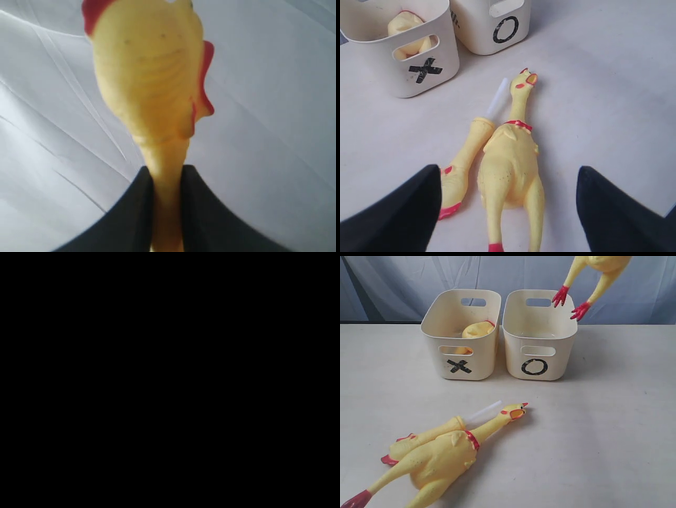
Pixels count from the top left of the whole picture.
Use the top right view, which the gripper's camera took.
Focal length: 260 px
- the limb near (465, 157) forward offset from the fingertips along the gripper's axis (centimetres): 24.5
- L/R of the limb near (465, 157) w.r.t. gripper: left
